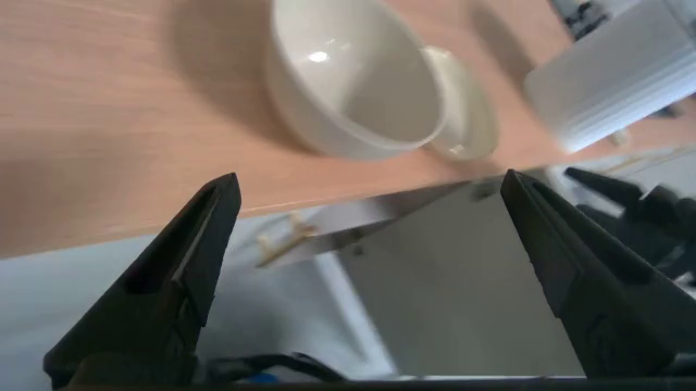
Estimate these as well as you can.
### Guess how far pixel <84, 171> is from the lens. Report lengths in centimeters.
16.7 cm

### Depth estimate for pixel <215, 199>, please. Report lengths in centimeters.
10.4 cm

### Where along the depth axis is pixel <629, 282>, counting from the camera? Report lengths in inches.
3.1 in

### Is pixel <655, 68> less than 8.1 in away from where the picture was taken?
no

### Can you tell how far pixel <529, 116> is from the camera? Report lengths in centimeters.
54.5 cm

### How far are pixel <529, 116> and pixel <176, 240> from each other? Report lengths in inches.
22.7 in

